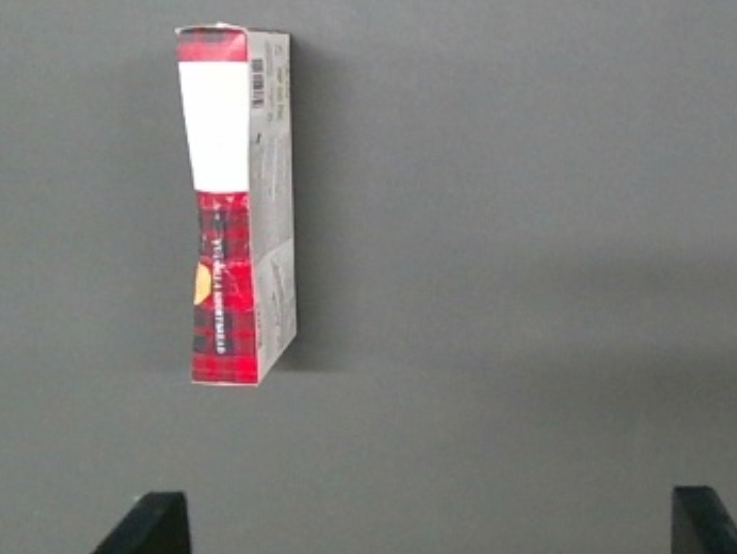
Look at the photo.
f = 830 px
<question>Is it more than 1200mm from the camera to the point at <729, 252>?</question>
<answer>no</answer>
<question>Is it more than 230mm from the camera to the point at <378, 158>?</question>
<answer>yes</answer>
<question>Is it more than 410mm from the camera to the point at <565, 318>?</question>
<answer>yes</answer>
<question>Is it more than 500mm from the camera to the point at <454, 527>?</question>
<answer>yes</answer>
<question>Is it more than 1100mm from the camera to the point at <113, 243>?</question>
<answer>no</answer>
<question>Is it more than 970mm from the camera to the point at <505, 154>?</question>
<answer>no</answer>
